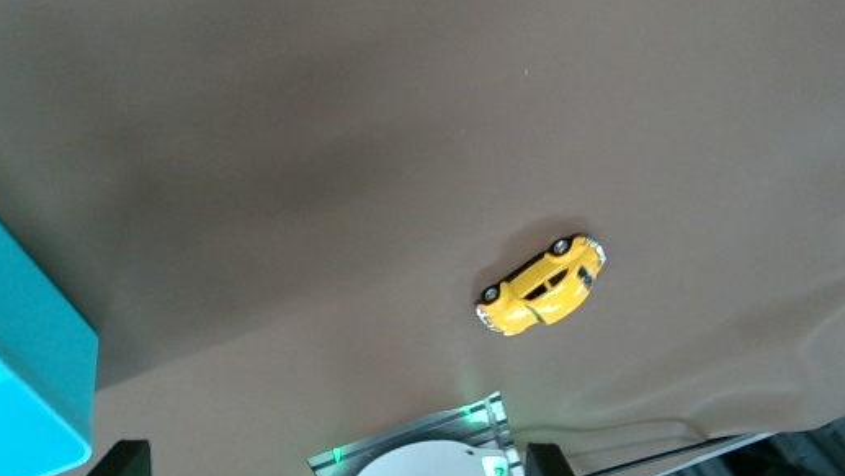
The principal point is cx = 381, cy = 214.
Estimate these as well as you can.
Q: Write the position of the car relative to the camera as x, y, z, in centimetres, using the axes x right, y up, z backward.
A: [12.6, -5.5, -50.2]
